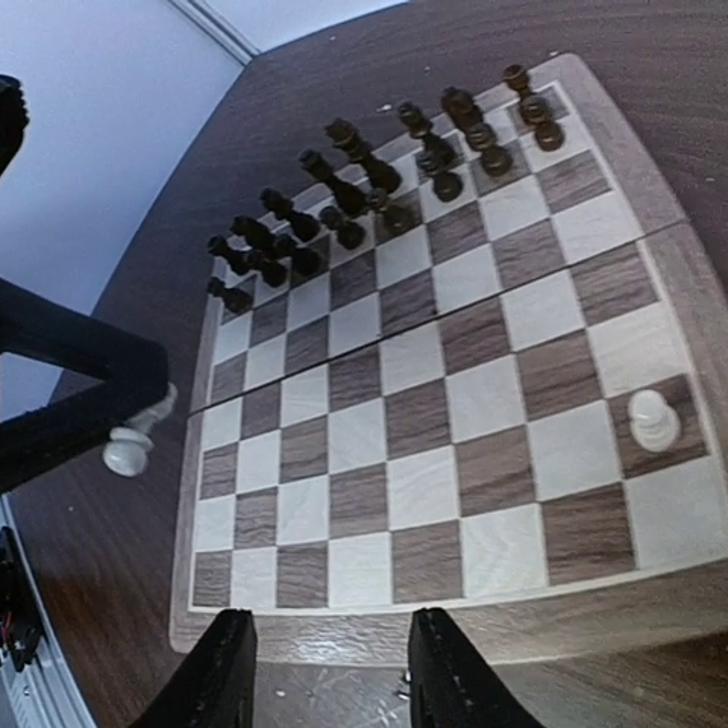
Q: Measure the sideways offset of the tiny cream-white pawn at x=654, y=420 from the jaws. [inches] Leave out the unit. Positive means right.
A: 3.7
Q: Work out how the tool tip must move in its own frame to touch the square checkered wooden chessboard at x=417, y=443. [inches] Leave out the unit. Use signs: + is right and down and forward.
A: (1.4, 1.0, 4.4)
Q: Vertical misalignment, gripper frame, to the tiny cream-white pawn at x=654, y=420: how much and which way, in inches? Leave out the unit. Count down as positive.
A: -0.7
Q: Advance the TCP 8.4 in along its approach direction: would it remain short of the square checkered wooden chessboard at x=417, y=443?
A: No.
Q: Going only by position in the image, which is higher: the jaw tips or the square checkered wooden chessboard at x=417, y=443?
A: The square checkered wooden chessboard at x=417, y=443.
